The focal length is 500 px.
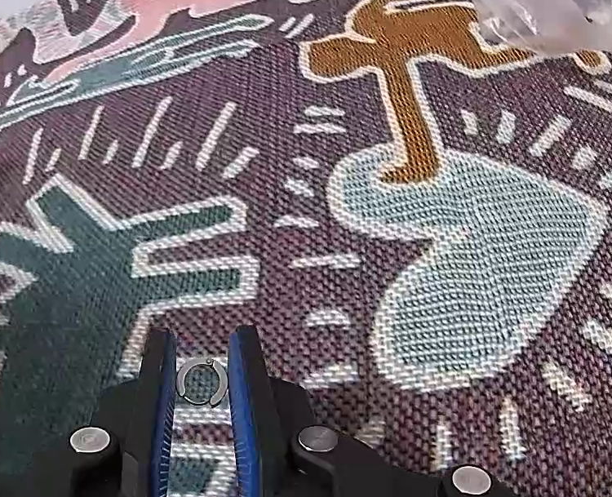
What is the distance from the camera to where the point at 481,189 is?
19.1 cm

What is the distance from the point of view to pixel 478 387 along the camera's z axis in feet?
0.471

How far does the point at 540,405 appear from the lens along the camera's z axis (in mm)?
134

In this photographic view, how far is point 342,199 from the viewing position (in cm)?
20.4

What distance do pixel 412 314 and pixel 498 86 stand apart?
135mm

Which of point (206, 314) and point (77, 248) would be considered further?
point (77, 248)

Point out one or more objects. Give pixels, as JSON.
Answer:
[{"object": "small ring", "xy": [203, 381]}]

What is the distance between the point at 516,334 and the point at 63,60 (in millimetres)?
396

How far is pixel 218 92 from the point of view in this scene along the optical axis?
0.276 meters

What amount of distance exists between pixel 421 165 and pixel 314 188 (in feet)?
0.153

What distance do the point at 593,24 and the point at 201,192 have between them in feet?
0.682

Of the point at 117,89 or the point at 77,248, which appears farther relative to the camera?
the point at 117,89

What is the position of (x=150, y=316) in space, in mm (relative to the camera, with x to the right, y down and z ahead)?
(-59, 26, 184)

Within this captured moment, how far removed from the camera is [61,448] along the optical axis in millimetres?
71

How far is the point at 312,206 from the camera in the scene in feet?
0.673

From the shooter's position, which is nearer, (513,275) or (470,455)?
(470,455)

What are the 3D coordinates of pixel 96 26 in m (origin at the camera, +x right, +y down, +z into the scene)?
(-0.187, -0.207, 0.403)

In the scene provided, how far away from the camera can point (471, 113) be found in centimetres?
22.2
